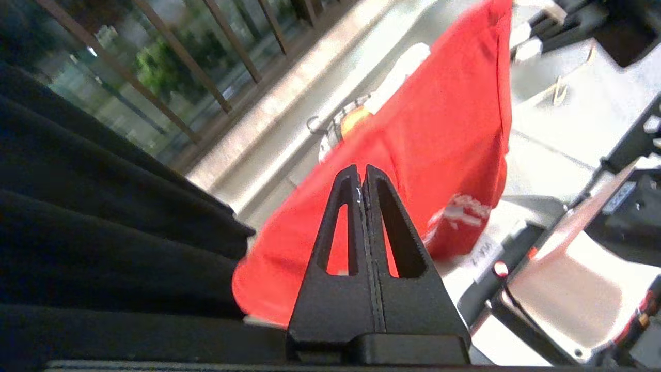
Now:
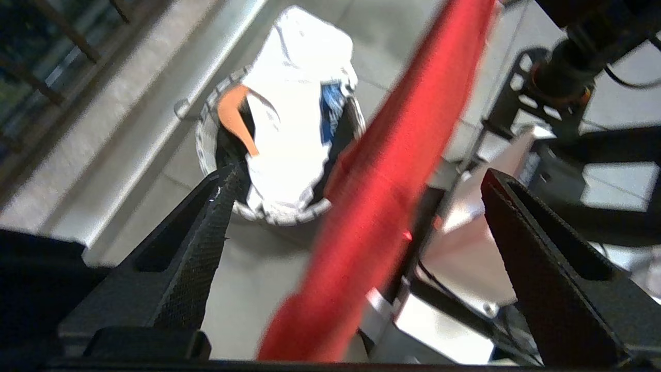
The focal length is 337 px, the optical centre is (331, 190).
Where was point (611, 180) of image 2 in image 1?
out of view
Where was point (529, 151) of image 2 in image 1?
[627, 180]
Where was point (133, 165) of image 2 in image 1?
[267, 166]
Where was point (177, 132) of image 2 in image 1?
[306, 143]
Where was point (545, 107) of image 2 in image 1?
out of view
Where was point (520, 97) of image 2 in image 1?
[655, 140]
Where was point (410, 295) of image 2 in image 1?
[491, 316]
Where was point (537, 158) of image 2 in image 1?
[634, 186]
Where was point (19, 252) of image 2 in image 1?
[196, 203]
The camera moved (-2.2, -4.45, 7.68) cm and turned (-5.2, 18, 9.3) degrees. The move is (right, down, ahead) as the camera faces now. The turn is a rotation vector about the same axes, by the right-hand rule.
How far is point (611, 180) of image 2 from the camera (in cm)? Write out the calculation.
Match in image 1: out of view, so can't triangulate
Depth: about 112.1 cm
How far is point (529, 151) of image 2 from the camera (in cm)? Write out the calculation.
Match in image 1: (627, 180)
Lens distortion: small
Without the rotation = (627, 180) rotated by (5.2, -18, -9.3) degrees = (472, 122)
Disparity in x = 472 - 529 = -57 px
Pixels from centre = 472 - 331 = 141 px
Depth = (focal length * move right - pixels from centre * move ahead) / disparity = (337 * (-2.2) - 141 * 7.68) / (-57) = (-741.4 - 1082.88) / (-57) = -1824.28 / (-57) = 32.0 cm
